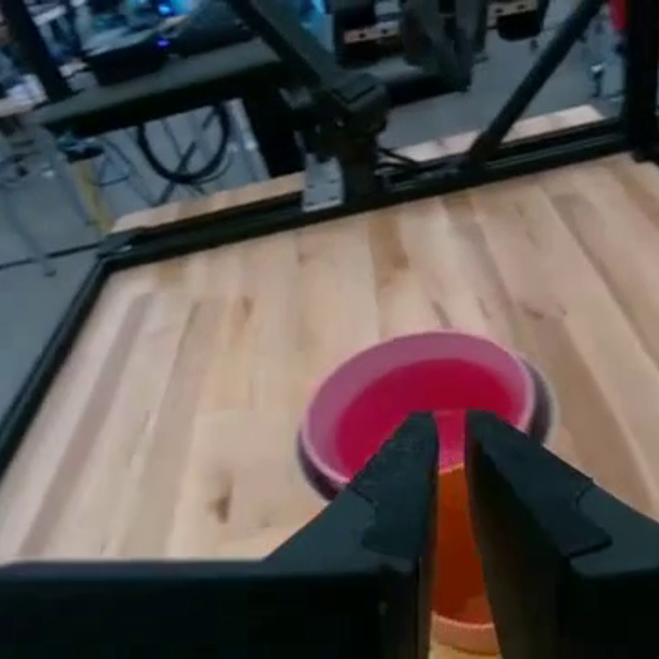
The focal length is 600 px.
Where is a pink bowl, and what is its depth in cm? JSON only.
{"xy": [432, 372], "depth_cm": 43.6}
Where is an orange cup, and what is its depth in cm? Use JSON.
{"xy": [469, 592], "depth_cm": 31.6}
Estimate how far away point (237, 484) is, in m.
0.479
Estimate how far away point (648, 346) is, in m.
0.497
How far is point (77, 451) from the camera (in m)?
0.548
